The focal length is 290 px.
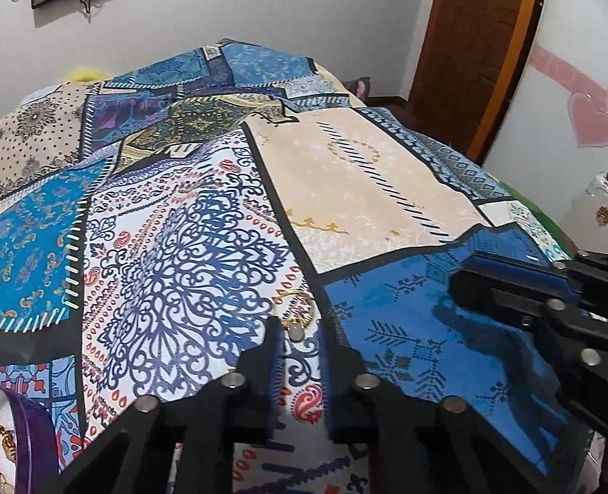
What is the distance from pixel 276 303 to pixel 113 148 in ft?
1.19

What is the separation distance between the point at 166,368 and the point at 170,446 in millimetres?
51

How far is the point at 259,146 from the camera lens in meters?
0.23

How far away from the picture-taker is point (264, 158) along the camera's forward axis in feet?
0.71

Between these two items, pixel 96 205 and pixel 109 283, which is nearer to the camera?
pixel 109 283

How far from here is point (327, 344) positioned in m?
0.10

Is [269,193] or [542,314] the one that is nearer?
[542,314]

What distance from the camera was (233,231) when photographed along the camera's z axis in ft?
0.51

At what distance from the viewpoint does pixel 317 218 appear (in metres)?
0.18

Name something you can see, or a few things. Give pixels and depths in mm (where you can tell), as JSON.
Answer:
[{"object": "purple-rimmed jewelry box", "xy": [32, 424]}, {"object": "thin gold ring", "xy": [296, 307]}, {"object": "patterned bedspread", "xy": [370, 195], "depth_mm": 216}]

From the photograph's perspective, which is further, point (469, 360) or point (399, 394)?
point (469, 360)

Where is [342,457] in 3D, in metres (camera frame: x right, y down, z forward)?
(0.014, 0.076, 0.082)

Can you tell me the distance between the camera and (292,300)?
0.442ft

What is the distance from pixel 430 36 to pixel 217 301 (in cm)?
219.5

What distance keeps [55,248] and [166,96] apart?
0.46 meters

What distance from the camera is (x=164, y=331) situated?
0.12 meters

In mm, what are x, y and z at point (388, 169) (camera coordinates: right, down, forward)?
(81, -75, 260)

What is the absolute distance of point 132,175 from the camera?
236 millimetres
